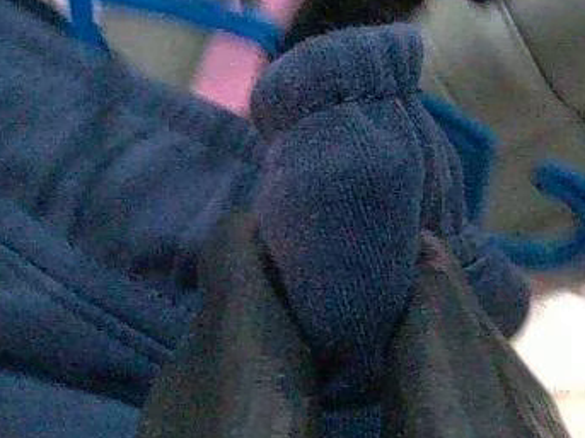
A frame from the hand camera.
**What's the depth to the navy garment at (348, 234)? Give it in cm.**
6.9 centimetres

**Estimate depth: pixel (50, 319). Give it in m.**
0.113 metres

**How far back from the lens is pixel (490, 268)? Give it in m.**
0.115 metres

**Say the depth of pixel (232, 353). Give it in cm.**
6.5 centimetres

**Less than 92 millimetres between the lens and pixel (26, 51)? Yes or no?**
No

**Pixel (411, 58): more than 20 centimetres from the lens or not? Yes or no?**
No

